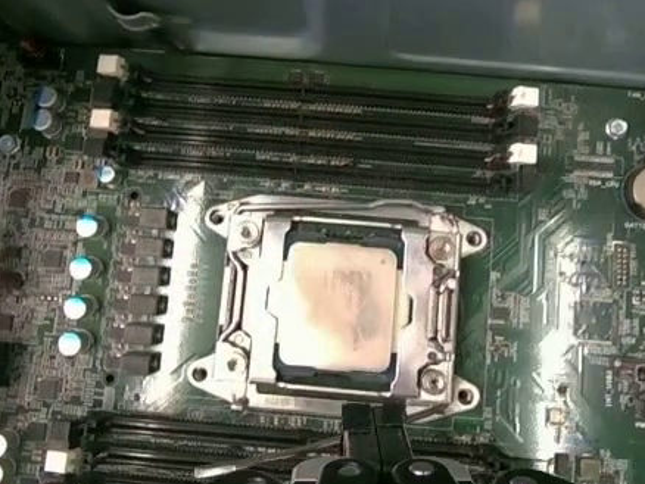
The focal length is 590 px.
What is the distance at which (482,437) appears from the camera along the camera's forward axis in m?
0.206

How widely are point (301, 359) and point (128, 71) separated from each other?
0.119 m

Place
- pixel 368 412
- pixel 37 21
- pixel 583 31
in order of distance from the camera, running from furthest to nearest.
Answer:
pixel 37 21
pixel 583 31
pixel 368 412

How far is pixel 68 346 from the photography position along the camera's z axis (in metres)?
0.204

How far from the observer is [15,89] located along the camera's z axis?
0.222 metres

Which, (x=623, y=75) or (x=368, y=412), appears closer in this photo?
(x=368, y=412)

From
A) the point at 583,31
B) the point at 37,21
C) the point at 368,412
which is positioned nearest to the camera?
the point at 368,412

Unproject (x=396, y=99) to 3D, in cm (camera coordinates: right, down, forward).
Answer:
(2.8, -5.3, 21.5)

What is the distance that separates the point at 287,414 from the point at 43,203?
0.118 meters

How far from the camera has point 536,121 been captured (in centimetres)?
20.0

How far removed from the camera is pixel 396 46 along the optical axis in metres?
0.205

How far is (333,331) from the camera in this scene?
0.665 ft

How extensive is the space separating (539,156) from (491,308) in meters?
0.059

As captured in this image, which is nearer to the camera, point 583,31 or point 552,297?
point 583,31

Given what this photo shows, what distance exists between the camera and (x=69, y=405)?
0.211m

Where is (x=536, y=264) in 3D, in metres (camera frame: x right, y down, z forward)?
(0.078, 0.008, 0.211)

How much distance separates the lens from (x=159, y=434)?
20.7 centimetres

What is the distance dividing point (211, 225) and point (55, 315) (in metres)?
0.064

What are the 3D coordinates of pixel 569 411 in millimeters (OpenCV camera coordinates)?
(87, 60, 206)

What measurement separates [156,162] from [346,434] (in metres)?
0.124

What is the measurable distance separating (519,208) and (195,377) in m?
0.132

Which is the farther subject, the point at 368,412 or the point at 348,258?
the point at 348,258

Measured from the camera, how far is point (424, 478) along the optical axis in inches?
4.45
